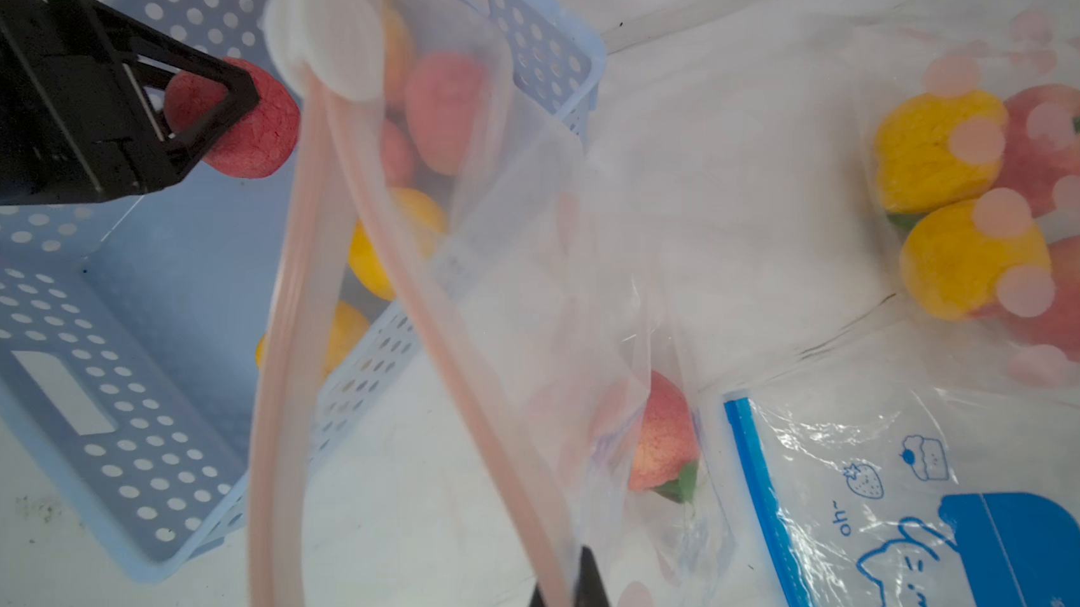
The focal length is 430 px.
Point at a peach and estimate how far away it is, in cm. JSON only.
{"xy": [1044, 156], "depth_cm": 22.7}
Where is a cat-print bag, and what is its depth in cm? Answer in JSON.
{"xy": [951, 509], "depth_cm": 23.5}
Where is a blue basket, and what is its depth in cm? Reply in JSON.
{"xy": [119, 303], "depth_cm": 30.3}
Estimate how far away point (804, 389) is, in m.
0.27
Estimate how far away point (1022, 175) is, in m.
0.23
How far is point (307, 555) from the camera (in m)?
0.28
